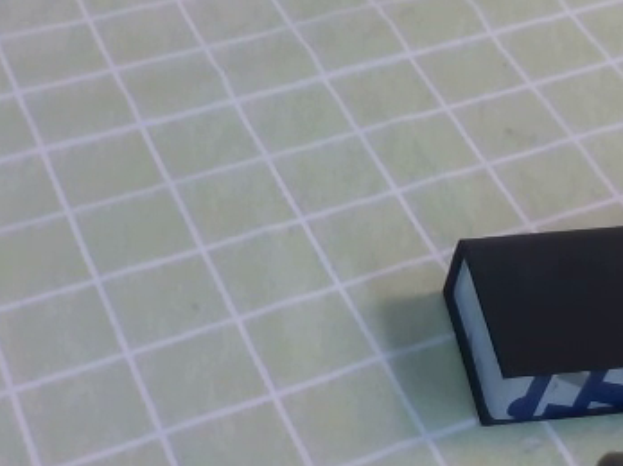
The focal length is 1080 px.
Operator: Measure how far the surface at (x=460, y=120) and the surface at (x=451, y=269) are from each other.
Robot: 10.5 centimeters.
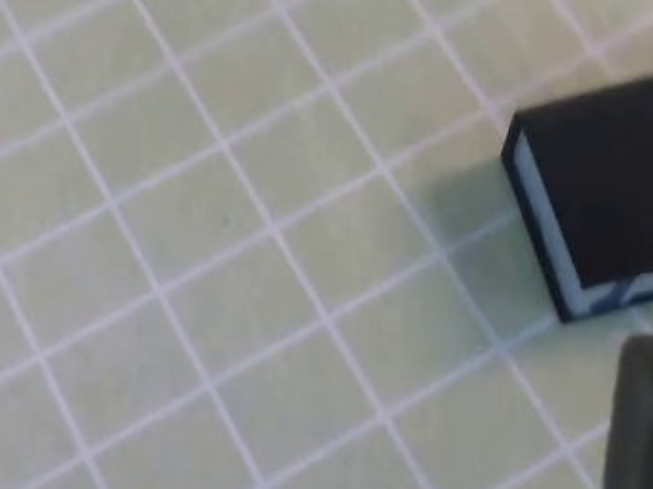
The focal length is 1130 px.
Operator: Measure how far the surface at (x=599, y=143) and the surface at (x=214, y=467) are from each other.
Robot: 17.1 centimeters.
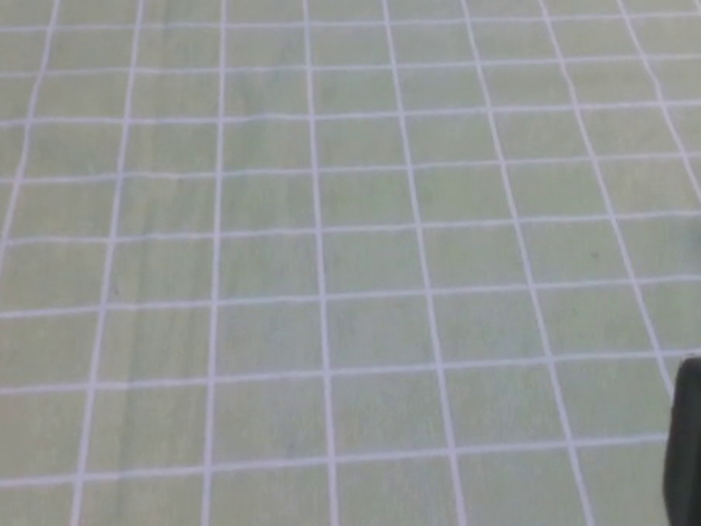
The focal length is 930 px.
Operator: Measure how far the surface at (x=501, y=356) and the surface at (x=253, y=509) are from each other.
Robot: 12.2 centimeters.
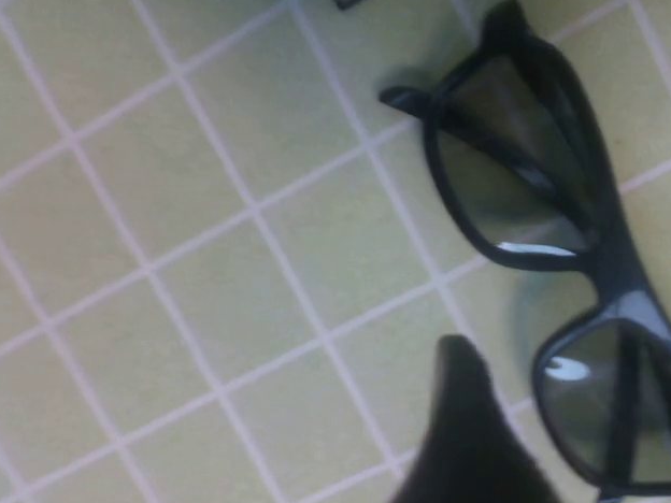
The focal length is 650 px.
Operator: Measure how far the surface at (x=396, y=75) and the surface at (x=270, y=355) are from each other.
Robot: 9.3 centimeters.
